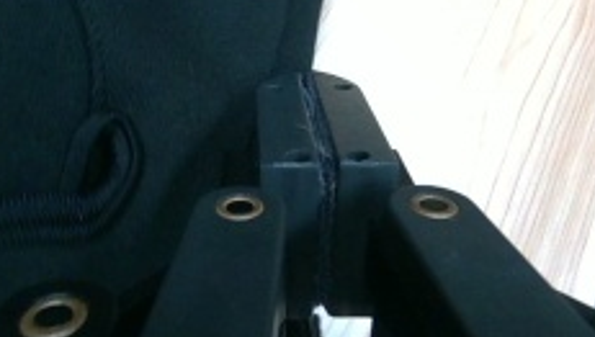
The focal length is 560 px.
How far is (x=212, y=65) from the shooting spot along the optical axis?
0.108 meters

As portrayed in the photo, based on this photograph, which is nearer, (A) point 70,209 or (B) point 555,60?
(A) point 70,209

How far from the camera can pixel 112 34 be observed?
10.4cm

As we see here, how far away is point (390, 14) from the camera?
13.7 cm

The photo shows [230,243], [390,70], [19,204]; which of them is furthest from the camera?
[390,70]

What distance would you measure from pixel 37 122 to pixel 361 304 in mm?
64

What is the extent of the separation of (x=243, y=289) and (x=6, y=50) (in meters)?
0.067

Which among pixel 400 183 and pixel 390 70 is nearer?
pixel 400 183

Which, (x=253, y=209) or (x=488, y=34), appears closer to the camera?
(x=253, y=209)

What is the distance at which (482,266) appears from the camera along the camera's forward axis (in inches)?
2.66

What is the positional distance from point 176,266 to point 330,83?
0.185 ft

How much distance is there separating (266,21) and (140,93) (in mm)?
31

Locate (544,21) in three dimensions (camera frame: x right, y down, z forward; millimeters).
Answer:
(67, -40, 153)

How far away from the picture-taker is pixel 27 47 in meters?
0.098

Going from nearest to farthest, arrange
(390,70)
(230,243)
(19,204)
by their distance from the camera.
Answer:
(230,243), (19,204), (390,70)

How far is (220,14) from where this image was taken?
11.2cm

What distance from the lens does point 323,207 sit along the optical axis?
87mm

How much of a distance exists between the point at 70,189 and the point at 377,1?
0.084 m

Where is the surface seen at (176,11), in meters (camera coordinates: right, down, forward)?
(-0.024, -0.032, 0.109)

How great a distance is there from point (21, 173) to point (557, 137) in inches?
4.93

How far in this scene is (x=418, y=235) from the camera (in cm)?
7.3

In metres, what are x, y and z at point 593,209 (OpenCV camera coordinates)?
(0.074, 0.010, 0.145)

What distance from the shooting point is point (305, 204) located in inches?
3.37
